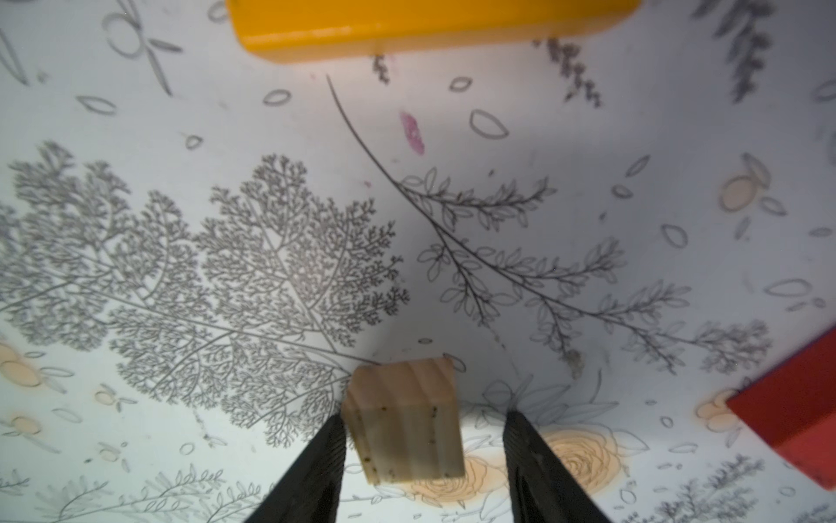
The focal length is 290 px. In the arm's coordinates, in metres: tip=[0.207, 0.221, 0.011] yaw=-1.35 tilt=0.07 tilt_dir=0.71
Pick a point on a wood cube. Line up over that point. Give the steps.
Wood cube: at (400, 398)
Where the gripper would land: (423, 430)
Offset right in the picture ≈ -0.006 m
Offset up in the picture ≈ 0.021 m
Picture right, in the arm's axes = (cos(yaw), sin(yaw)) = (cos(-1.35), sin(-1.35)) = (0.219, -0.976)
Picture up, in the arm's axes = (-sin(yaw), cos(yaw)) = (0.976, 0.219)
Move = offset right × picture right + offset up × picture up = -0.006 × (0.219, -0.976) + 0.021 × (0.976, 0.219) = (0.019, 0.010) m
Target = tip + move = (0.207, 0.221) + (0.019, 0.010) = (0.226, 0.231) m
Distance to move = √(0.019² + 0.010²) = 0.021 m
Lined up before moving (within 0.02 m)? 0.021 ≥ 0.02, so no
